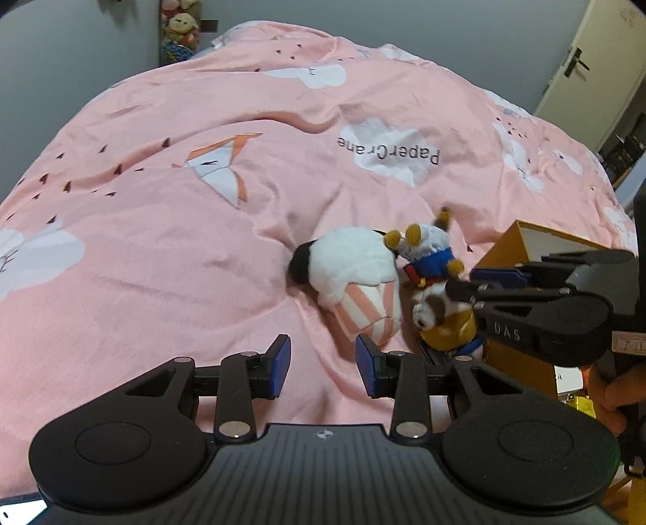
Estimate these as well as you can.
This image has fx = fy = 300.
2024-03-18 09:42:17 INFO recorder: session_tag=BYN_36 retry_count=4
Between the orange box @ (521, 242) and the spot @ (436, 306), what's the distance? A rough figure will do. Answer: 0.12 meters
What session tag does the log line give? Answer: The session tag is BYN_36.
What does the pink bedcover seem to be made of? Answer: It seems to be made of soft woven fabric.
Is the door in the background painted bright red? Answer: No, the door is a pale off-white colour.
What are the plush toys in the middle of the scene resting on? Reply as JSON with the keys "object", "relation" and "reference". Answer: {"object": "plush toys", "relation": "on", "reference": "pink bedcover"}
